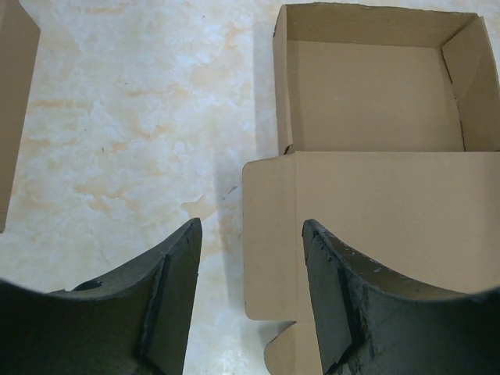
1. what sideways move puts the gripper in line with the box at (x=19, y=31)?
Left 27.6 cm
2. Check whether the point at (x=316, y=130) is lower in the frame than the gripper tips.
No
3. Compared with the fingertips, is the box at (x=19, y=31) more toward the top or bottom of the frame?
Top
